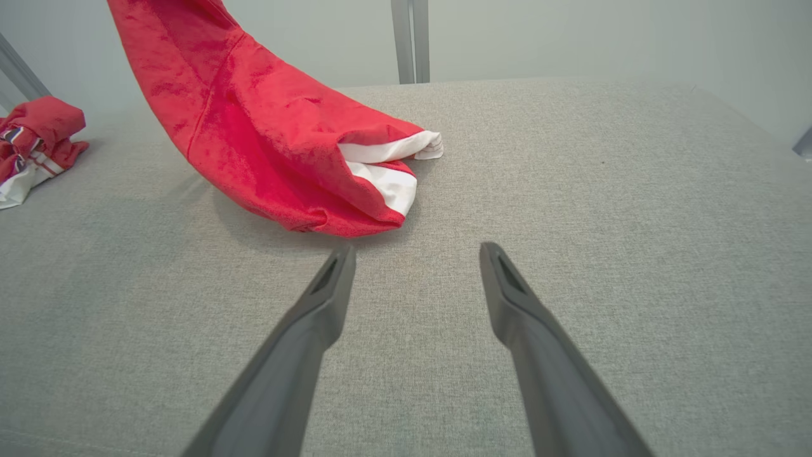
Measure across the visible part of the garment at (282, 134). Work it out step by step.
Physical size ~ 24.0 cm
Opposite edges: (120, 36), (407, 210)
Apparent size = sqrt((407 - 120)**2 + (210 - 36)**2) = 336 px
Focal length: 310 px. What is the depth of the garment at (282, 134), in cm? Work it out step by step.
Depth = focal length * physical size / apparent size = 310 * 24.0 / 336 = 22.1 cm
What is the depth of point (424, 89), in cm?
45.1
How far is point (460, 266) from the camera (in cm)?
23.8
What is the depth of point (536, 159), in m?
0.31
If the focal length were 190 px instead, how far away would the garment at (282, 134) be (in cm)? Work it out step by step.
Depth = focal length * physical size / apparent size = 190 * 24.0 / 336 = 13.6 cm
